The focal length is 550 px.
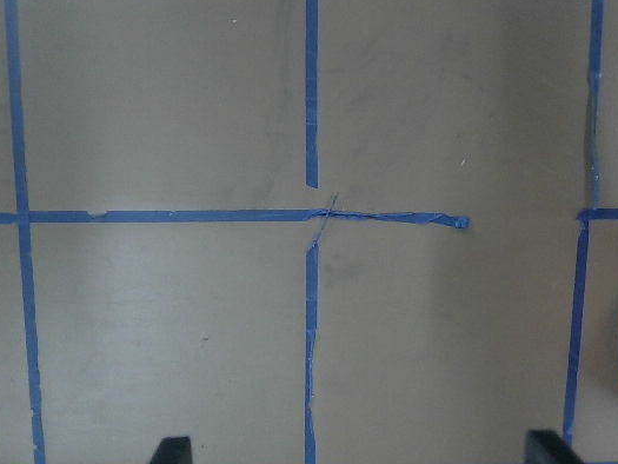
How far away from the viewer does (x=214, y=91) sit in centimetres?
45.6

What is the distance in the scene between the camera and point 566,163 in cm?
46.7

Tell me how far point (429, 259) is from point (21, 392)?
375 millimetres

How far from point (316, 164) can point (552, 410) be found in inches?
12.11

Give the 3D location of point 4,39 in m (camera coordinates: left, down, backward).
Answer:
(0.247, -0.156, -0.448)

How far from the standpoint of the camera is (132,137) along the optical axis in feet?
1.50

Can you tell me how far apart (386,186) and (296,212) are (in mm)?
80

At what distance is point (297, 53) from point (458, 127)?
14.8 cm

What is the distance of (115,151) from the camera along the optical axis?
459 millimetres

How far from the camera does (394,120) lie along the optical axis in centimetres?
46.1

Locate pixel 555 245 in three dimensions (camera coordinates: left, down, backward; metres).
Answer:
(-0.214, 0.012, -0.474)

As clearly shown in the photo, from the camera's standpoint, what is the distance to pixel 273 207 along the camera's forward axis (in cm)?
46.6

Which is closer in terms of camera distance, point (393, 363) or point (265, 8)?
point (265, 8)

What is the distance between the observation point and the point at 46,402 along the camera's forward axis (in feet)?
1.57

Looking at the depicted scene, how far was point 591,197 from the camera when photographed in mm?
470

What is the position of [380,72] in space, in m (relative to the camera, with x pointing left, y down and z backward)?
(-0.059, -0.132, -0.457)

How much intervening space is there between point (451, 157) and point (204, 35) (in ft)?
0.75

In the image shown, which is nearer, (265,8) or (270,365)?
(265,8)

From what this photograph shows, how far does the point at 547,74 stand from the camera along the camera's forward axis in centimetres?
45.9

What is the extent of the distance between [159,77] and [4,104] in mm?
130
